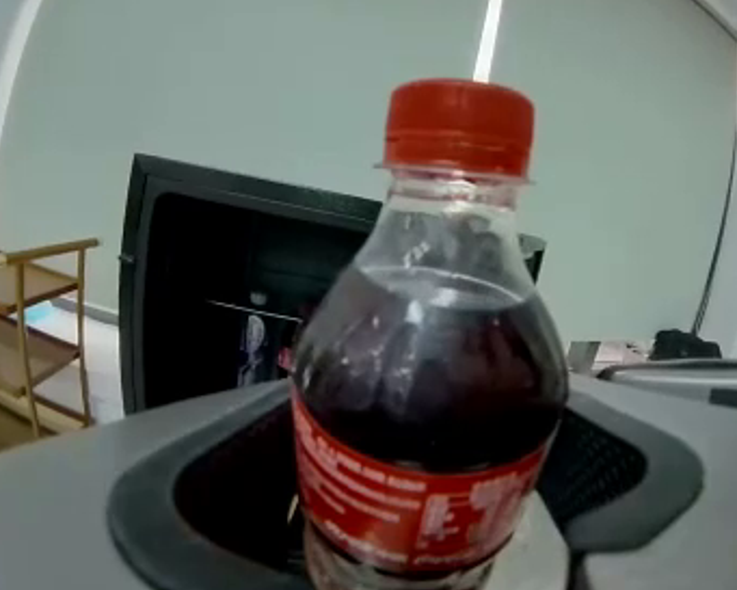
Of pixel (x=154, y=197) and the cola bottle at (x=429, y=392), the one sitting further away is pixel (x=154, y=197).
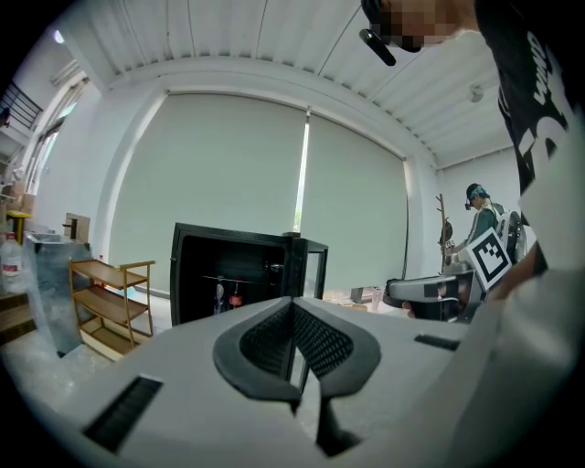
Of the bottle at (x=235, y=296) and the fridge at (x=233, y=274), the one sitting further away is the fridge.
